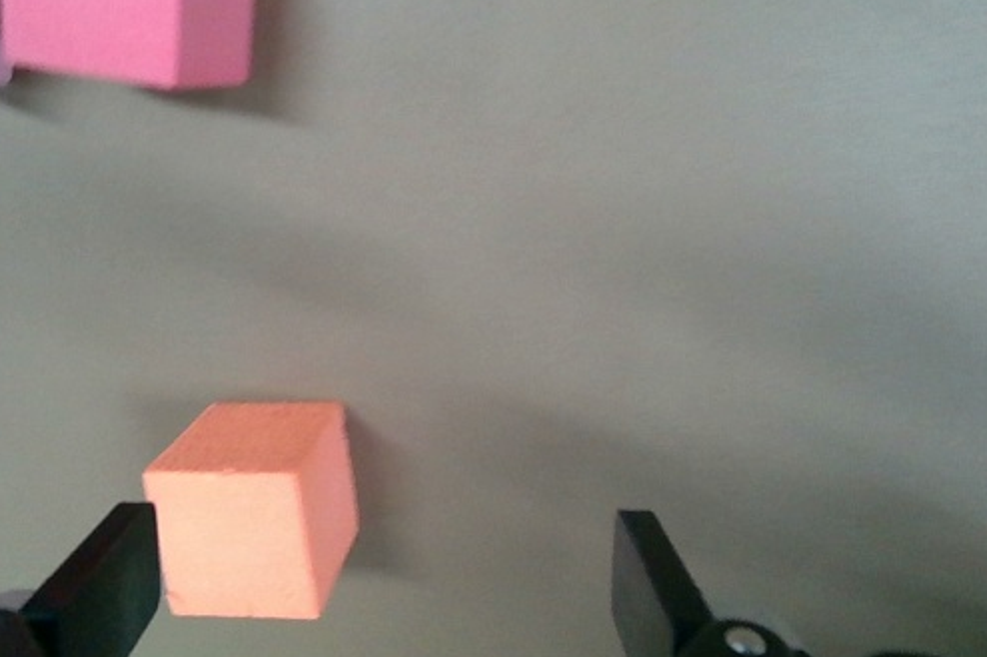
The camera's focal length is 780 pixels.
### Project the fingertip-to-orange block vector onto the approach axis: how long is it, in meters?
0.108

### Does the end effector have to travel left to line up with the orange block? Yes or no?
Yes

